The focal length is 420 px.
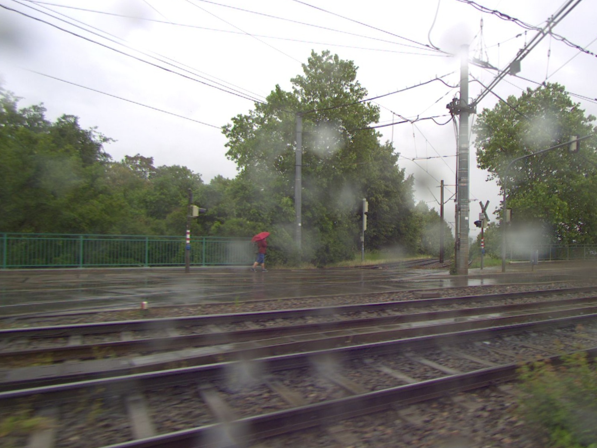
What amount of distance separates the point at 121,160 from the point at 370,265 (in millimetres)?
50691

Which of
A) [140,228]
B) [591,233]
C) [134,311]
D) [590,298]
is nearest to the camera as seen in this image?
[134,311]

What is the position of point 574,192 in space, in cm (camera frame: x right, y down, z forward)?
(2244, -250, 3270)

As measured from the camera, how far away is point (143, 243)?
66.0ft

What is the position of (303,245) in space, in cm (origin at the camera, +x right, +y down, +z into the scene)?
(28, 123, 2444)

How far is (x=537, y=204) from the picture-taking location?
29695 millimetres

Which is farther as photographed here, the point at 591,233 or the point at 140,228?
the point at 591,233

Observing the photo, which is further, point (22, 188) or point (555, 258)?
point (555, 258)

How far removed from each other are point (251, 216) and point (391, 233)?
28.9 m

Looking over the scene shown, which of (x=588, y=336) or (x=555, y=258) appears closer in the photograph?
(x=588, y=336)

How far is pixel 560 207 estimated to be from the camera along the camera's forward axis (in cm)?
3038

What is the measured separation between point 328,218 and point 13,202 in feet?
50.7

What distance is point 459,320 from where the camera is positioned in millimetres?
6963

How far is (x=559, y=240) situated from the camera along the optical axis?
1288 inches

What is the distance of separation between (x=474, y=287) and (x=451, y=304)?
8.10ft

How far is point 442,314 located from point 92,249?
1579 centimetres

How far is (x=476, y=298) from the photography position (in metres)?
10.6

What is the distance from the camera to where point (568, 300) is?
966 cm

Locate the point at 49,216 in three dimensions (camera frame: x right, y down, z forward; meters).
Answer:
(-10.41, -0.27, 18.83)

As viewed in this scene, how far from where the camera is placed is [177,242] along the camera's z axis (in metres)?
20.3

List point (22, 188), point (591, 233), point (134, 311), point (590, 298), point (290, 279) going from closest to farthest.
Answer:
point (134, 311), point (590, 298), point (22, 188), point (290, 279), point (591, 233)

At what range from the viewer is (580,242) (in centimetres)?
3347

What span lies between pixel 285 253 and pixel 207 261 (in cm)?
410
